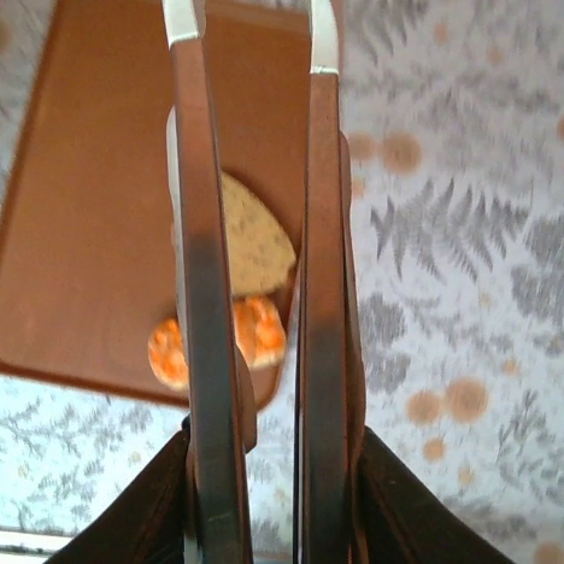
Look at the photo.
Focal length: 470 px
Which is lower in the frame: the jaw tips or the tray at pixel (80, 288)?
the jaw tips
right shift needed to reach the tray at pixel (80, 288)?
no
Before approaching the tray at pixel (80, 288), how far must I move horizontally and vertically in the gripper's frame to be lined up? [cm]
left by 16.5 cm, down by 11.2 cm
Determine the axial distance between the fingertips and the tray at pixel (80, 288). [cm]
30.1 cm
